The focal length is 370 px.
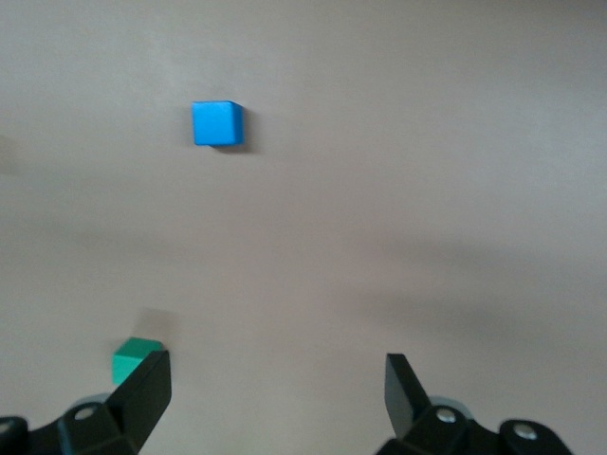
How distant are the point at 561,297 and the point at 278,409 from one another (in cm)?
44.1

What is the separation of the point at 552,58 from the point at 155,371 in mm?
523

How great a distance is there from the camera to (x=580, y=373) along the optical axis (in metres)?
0.522

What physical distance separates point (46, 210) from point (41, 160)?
7.0 cm

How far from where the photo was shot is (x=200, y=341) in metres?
0.550

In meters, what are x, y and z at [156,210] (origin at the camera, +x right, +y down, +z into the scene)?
(-0.207, -0.025, 0.506)

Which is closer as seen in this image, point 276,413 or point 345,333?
point 345,333

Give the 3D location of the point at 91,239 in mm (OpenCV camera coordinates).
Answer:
(-307, 15, 522)

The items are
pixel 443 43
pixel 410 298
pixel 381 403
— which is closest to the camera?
pixel 443 43

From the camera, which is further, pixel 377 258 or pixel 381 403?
pixel 381 403

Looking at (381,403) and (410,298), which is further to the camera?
(381,403)

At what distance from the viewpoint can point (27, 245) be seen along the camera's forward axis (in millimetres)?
531

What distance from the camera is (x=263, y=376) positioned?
0.557m

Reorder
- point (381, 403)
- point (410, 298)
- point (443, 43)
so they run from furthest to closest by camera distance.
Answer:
point (381, 403) → point (410, 298) → point (443, 43)

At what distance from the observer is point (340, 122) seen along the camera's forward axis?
464mm

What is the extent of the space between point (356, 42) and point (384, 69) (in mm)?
47

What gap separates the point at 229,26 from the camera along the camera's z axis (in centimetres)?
44.5

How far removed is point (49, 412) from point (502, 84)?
829 millimetres

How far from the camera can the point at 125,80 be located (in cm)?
46.8

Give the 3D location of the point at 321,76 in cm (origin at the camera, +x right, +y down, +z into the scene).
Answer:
(2.0, -18.9, 45.2)

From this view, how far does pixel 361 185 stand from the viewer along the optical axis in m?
0.480

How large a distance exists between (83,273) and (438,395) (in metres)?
0.556

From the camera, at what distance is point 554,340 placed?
513mm
